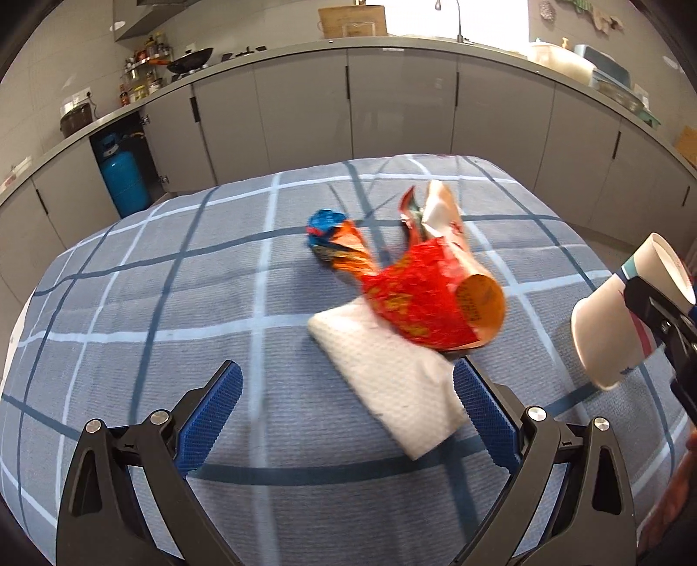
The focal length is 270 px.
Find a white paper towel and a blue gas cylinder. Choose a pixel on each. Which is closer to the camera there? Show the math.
White paper towel: at (403, 382), depth ≈ 13.7 cm
Blue gas cylinder: at (131, 201), depth ≈ 123.1 cm
Comparison: 13.7 < 123.1
Answer: white paper towel
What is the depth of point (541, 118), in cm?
70.7
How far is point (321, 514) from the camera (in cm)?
9.9
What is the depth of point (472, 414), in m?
0.090
